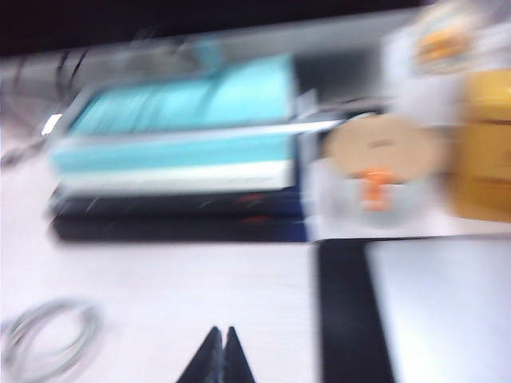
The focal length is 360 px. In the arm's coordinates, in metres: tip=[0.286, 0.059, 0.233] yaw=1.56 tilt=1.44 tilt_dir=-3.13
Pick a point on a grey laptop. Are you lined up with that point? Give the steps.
Grey laptop: pixel (442, 311)
Where the gripper would land if it went straight down: below the image
Gap right in the image ≈ 0.119 m
Gap up in the image ≈ 0.109 m
Image right, in the arm's axes = (cos(yaw), sin(yaw)) = (cos(1.56), sin(1.56)) = (0.011, 1.000)
Image up, in the arm's axes = (-sin(yaw), cos(yaw)) = (-1.000, 0.011)
Move = gap right × image right + gap up × image up = 0.119 × (0.011, 1.000) + 0.109 × (-1.000, 0.011) = (-0.108, 0.120) m
Target = tip + move = (0.286, 0.059) + (-0.108, 0.120) = (0.178, 0.179) m
Distance to move = √((-0.108)² + 0.120²) = 0.161 m
Lined up (within 0.02 m)? 0.161 ≥ 0.02, so no
